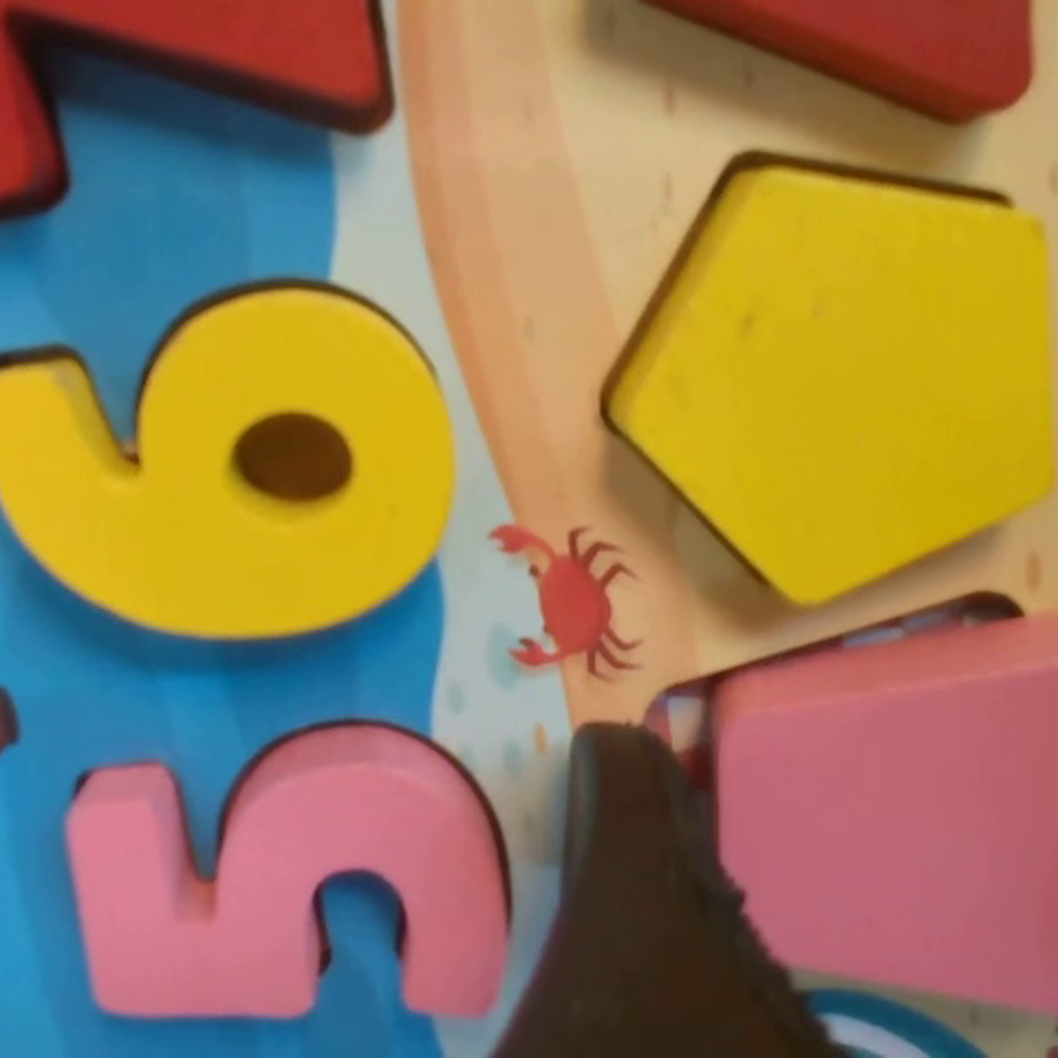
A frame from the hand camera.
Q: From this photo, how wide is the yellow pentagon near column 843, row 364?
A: Around 3.5 cm across.
